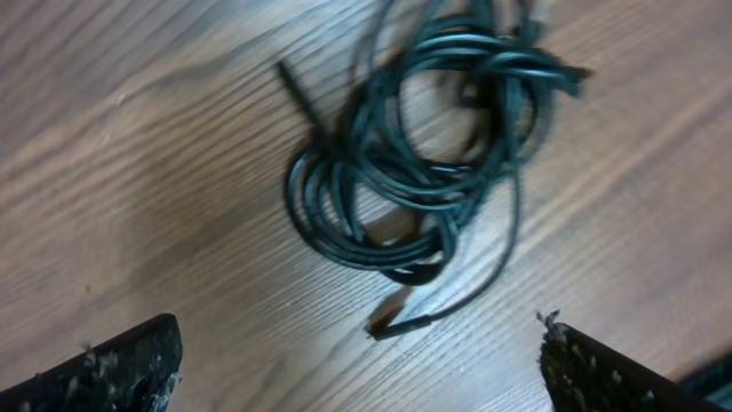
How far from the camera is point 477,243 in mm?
218

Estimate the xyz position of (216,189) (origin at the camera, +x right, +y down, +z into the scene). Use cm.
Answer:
(-7.5, -0.9, 18.6)

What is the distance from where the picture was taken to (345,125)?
18.0 centimetres

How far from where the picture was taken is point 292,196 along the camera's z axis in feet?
0.630

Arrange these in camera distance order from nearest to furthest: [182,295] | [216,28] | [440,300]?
[216,28], [182,295], [440,300]

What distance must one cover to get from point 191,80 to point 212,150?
0.033m

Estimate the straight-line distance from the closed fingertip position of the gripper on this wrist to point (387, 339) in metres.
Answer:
0.145

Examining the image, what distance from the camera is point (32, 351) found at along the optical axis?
199mm

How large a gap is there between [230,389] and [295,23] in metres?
0.210

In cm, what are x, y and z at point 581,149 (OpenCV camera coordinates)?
(12.1, -3.2, 20.9)

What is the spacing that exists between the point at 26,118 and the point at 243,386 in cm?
17.9

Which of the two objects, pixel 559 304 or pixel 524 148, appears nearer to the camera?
pixel 524 148

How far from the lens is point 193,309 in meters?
0.205

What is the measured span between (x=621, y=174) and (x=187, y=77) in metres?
0.241

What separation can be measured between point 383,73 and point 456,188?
66 mm

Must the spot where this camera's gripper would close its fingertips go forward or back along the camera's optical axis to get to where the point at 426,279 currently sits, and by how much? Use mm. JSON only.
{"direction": "forward", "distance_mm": 101}

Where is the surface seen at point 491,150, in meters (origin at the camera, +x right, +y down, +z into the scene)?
(0.064, -0.029, 0.192)

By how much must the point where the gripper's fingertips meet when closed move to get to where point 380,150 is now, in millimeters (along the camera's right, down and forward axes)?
(7, -60, 82)

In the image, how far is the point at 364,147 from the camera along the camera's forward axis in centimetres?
17.6

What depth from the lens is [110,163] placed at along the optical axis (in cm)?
17.5

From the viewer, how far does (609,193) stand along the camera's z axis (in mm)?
221

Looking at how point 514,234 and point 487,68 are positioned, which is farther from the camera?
point 514,234

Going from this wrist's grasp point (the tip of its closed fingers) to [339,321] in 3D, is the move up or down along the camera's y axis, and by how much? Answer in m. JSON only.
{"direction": "down", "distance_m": 0.034}

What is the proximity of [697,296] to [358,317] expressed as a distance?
0.786 ft

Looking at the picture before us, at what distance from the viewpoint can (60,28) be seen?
0.155 m

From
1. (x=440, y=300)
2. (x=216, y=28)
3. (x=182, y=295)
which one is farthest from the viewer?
(x=440, y=300)

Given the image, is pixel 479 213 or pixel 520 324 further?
pixel 520 324
